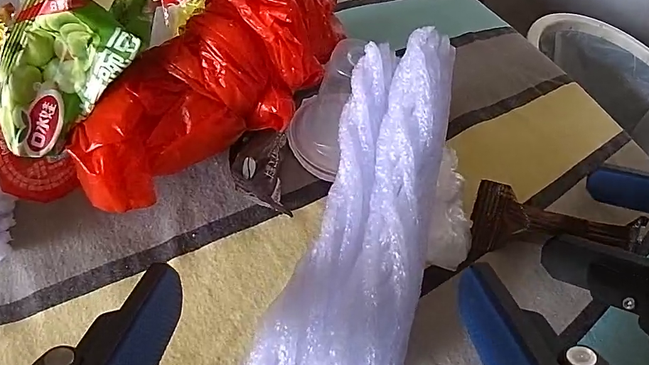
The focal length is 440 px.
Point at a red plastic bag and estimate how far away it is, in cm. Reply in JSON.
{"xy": [261, 40], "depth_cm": 14.1}
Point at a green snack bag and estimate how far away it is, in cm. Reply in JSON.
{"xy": [64, 50], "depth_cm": 11.4}
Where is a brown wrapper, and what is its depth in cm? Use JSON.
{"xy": [498, 216], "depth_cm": 15.3}
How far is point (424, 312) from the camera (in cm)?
13.8
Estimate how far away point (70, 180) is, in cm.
14.6
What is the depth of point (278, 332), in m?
0.103
